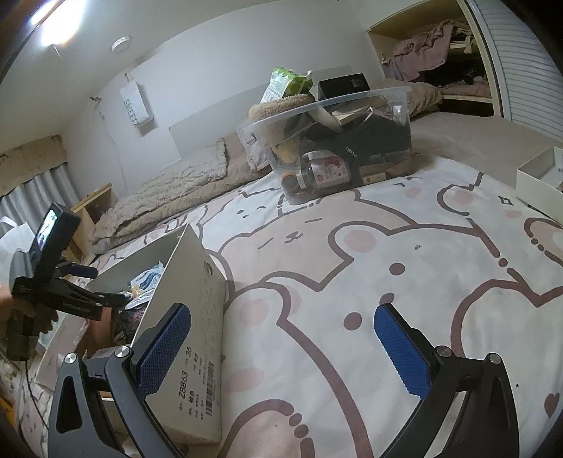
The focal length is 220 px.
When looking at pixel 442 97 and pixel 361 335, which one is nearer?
pixel 361 335

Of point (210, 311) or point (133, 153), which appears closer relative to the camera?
point (210, 311)

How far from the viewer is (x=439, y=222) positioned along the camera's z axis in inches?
10.15

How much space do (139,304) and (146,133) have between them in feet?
4.139

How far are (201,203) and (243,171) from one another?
209 millimetres

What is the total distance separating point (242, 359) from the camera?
0.210 metres

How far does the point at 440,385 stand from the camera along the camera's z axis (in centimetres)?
4.4

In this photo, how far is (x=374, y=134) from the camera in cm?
38.5

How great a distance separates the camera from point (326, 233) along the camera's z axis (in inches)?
14.04

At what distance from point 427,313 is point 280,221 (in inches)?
13.32

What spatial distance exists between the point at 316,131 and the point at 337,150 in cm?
6.0

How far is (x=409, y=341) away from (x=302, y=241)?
297 millimetres

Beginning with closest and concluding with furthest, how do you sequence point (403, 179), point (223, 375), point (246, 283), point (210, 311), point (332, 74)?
point (223, 375), point (210, 311), point (246, 283), point (403, 179), point (332, 74)

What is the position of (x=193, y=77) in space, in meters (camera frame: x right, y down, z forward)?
(-0.513, -0.933, 0.885)

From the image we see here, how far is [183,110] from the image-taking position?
3.216 feet

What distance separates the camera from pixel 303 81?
0.358 meters

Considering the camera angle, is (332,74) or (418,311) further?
(332,74)

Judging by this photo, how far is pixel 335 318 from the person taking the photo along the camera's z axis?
0.213 metres

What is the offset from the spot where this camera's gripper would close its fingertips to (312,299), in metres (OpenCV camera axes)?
(0.033, 0.031, 0.120)

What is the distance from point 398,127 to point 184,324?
1.615 ft

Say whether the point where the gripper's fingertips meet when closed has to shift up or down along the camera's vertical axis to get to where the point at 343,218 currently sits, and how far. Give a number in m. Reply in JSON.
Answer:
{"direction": "up", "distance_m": 0.078}

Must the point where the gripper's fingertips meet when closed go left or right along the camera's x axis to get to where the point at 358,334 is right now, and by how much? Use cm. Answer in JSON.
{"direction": "right", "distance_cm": 7.0}

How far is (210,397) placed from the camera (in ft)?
0.535

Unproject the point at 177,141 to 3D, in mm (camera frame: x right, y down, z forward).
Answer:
(-626, -594, 1066)

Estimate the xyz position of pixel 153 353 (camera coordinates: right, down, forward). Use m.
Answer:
(-0.052, 0.045, 0.067)

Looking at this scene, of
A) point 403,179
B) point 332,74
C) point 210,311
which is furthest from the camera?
point 332,74

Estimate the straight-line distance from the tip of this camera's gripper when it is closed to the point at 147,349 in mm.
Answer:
84
